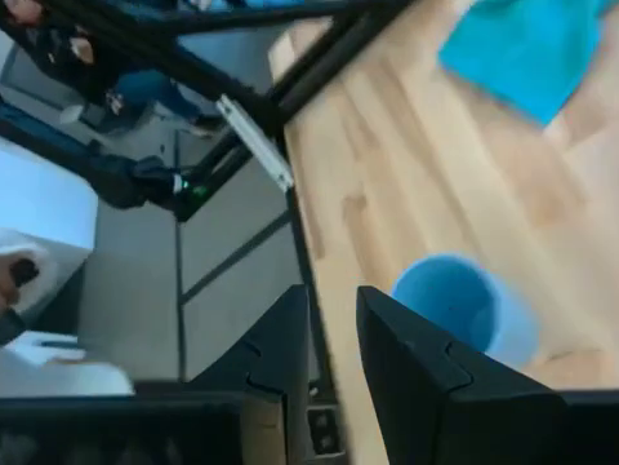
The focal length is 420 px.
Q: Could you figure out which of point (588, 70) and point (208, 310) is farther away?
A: point (208, 310)
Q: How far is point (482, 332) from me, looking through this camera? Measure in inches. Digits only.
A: 13.1
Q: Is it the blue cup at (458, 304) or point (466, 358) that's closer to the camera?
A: point (466, 358)
